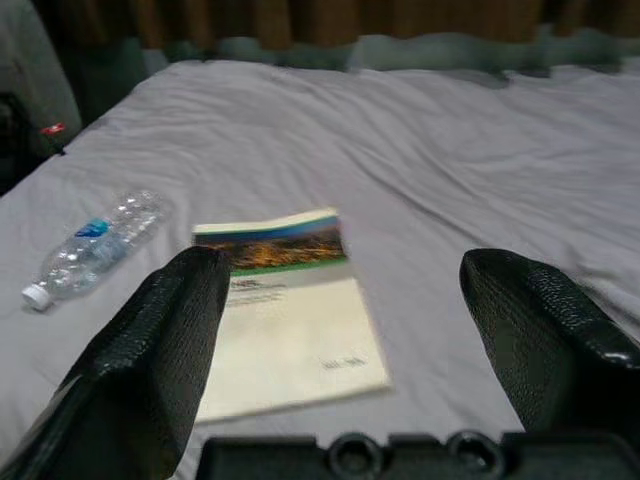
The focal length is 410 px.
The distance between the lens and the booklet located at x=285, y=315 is 436 millimetres.
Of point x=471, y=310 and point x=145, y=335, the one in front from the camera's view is point x=145, y=335.
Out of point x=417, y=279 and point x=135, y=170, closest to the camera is point x=417, y=279.
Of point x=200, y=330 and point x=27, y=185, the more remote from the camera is point x=27, y=185.
